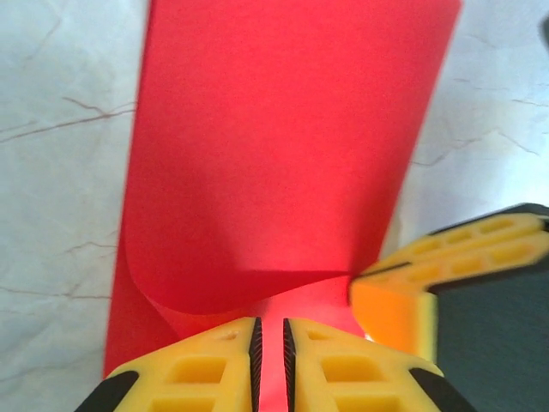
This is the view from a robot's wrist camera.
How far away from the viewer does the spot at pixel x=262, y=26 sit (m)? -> 0.083 m
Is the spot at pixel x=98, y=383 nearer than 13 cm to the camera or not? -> Yep
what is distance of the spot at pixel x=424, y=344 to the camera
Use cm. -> 9.3 cm
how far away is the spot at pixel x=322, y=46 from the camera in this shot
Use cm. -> 9.4 cm
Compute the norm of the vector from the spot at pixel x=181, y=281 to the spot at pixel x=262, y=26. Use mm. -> 68 mm
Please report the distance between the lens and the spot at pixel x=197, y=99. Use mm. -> 78 mm
